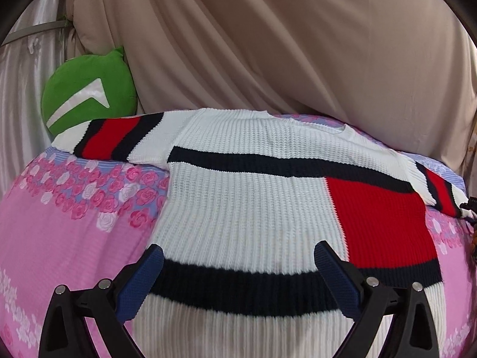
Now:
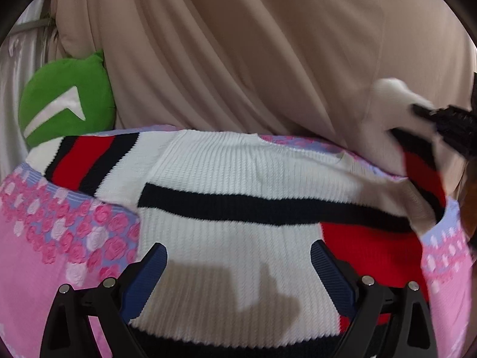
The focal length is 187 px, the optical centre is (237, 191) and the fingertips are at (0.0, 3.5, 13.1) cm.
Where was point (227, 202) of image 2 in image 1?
[243, 159]
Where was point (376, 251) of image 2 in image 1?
[379, 204]
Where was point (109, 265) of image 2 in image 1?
[140, 208]
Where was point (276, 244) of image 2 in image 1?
[286, 189]
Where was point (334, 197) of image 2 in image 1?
[337, 158]
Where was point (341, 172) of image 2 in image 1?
[343, 140]
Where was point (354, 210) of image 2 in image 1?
[356, 170]
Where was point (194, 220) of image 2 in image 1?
[216, 171]
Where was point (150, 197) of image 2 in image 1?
[178, 156]
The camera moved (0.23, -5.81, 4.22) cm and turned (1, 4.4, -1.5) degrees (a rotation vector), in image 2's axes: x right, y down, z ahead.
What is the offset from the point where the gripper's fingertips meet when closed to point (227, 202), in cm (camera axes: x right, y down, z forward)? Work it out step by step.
Same point in image 1: (243, 159)
Lens distortion: small
Corrected for the turn = (243, 159) rotated by (-1, -4.4, 1.5) degrees = (229, 162)
Parallax in y = 162 - 202 = -40 px
Pixels from centre = 162 - 191 = -29 px
Depth = (focal length * move down - pixels from centre * move ahead) / parallax = (187 * (-5.81) - (-29) * 4.22) / (-40) = (-1086.47 - (-122.38)) / (-40) = -964.09 / (-40) = 24.1 cm
Right of the camera = (x - centre x) * depth / focal length = (227 - 237) * 24.1 / 187 = -1.3 cm
Down from the camera = (y - centre y) * depth / focal length = (202 - 191) * 24.1 / 187 = 1.4 cm
Offset = (right, down, depth) - fingertips = (-1.3, 1.4, 24.1) - (0.0, 3.5, 13.1) = (-1.3, -2.1, 11.0) cm
Would the fingertips close on that exact spot? no
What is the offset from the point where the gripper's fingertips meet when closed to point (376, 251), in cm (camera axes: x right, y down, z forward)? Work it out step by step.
Same point in image 1: (379, 204)
Lens distortion: too large to triangulate
Estimated depth: about 20.9 cm
Right of the camera: about 20.6 cm
Down from the camera: about 8.9 cm
Offset = (right, down, depth) - fingertips = (20.6, 8.9, 20.9) - (0.0, 3.5, 13.1) = (20.6, 5.4, 7.8) cm
Would the fingertips close on that exact spot? no
